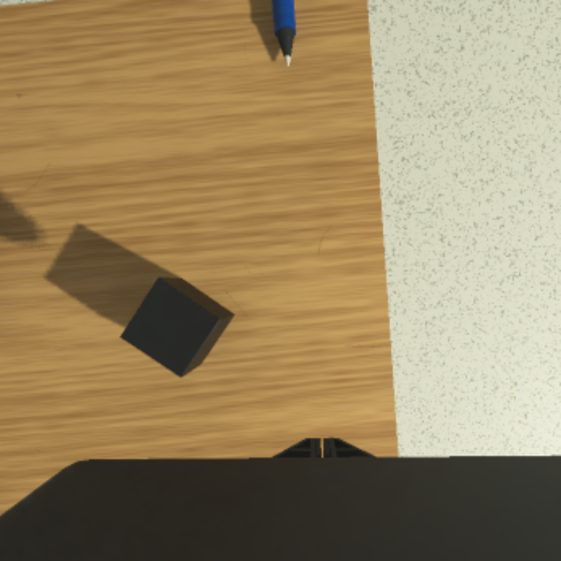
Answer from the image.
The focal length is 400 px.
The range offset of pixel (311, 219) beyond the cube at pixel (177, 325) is 32 mm.
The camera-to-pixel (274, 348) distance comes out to 239 mm.
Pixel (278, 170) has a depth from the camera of 241 mm.
